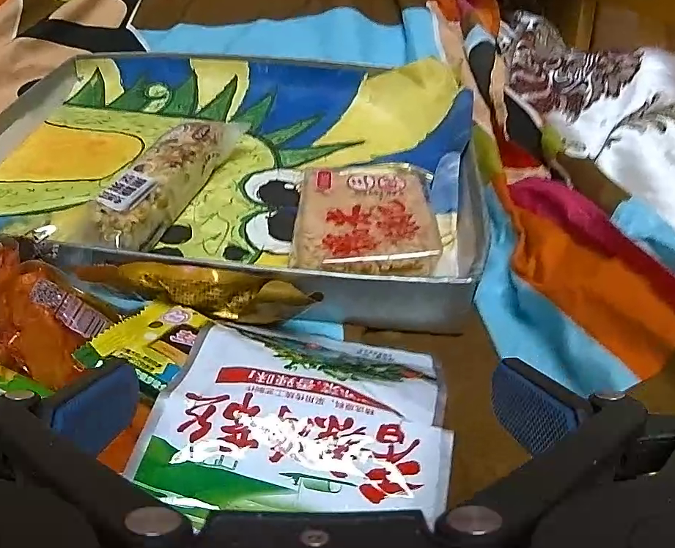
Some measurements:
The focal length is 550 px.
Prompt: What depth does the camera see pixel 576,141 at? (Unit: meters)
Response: About 0.372m from the camera.

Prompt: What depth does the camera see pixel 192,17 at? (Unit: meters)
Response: About 0.483m from the camera.

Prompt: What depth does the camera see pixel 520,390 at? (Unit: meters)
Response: About 0.114m from the camera.

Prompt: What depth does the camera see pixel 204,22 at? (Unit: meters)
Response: About 0.482m from the camera.

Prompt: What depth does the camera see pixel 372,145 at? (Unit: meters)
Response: About 0.394m from the camera.

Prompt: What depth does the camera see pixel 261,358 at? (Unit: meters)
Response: About 0.193m from the camera.

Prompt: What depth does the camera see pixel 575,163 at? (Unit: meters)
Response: About 0.301m from the camera.

